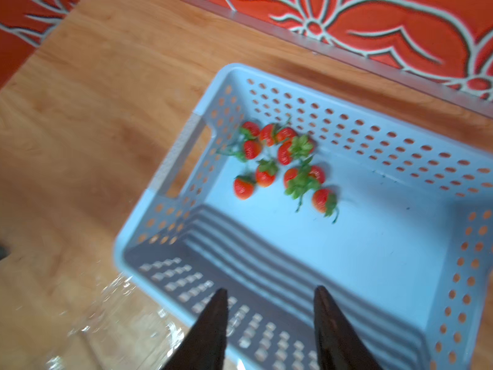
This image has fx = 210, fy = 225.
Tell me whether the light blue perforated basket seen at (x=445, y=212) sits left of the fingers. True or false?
false

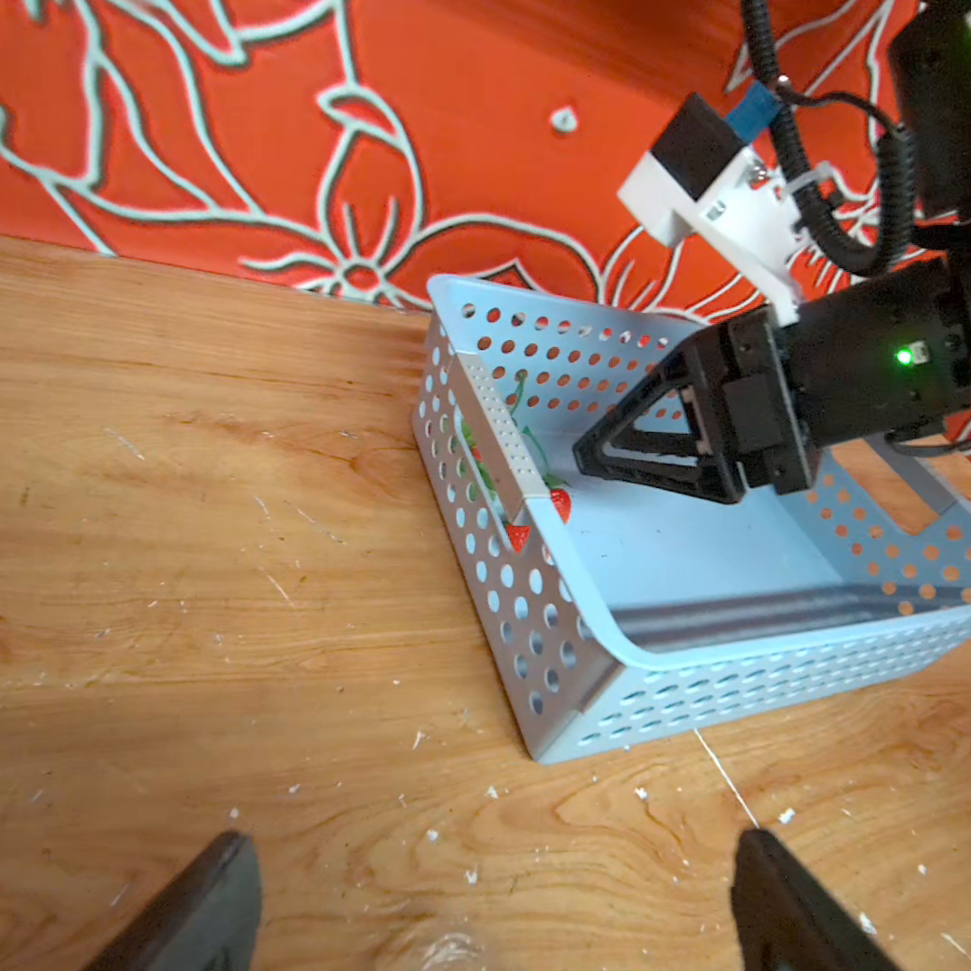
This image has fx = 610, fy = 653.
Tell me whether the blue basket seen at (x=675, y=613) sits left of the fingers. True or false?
false

